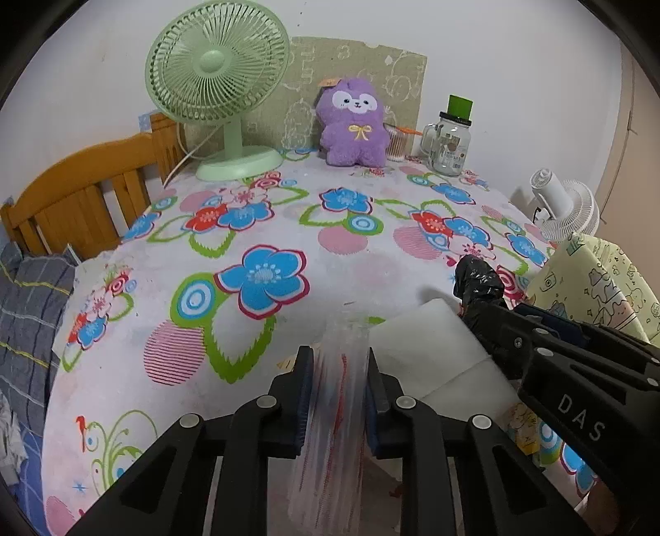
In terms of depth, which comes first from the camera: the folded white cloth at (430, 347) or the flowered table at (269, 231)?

folded white cloth

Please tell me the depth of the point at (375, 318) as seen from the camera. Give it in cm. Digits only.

19.9

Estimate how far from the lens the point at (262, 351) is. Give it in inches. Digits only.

6.8

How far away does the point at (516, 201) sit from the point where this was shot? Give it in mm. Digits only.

714

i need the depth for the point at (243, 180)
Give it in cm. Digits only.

38.3

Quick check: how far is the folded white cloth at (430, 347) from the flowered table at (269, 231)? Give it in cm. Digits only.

21.5

